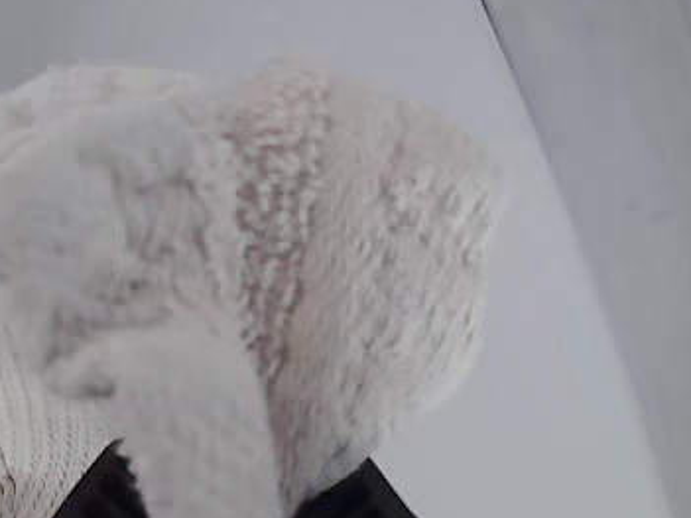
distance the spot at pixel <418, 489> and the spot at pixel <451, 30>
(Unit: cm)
That's roughly 7.8 cm.
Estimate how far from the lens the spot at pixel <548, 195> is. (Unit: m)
Somewhere near 0.186 m.
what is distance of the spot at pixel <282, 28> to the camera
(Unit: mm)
It's 174 mm away.
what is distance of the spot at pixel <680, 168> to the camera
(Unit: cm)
About 47.7 cm from the camera.
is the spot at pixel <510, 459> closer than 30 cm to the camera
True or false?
true
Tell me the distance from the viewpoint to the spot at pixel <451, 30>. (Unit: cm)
The depth is 18.0 cm.
